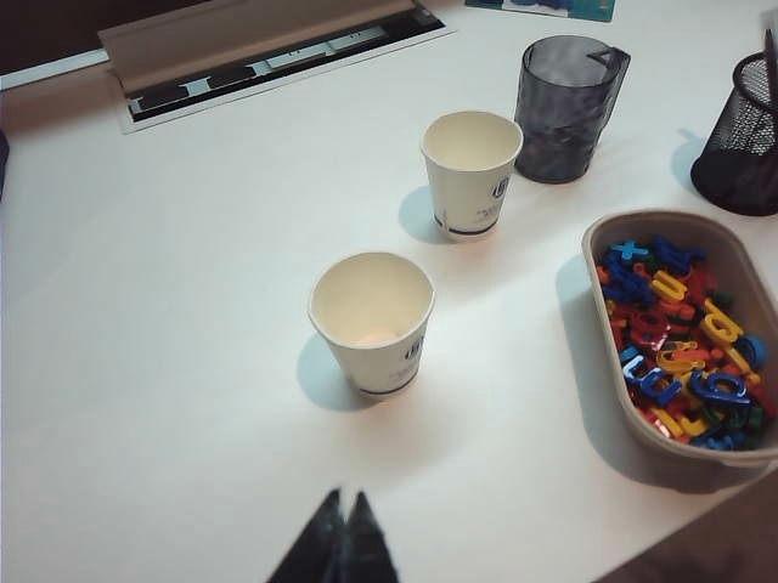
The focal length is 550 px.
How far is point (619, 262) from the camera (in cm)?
40.5
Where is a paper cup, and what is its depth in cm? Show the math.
Position in the image: (371, 303)
Endpoints: (344, 258), (416, 372)
Span in the image = √((416 - 344)² + (372 - 258)²) = 135 px
Actual span ≈ 8.8 cm
Distance from the camera = focal length × actual span / span in the image = 550 × 8.8 / 135 = 35.9 cm
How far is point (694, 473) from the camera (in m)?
0.337
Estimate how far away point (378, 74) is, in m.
0.615
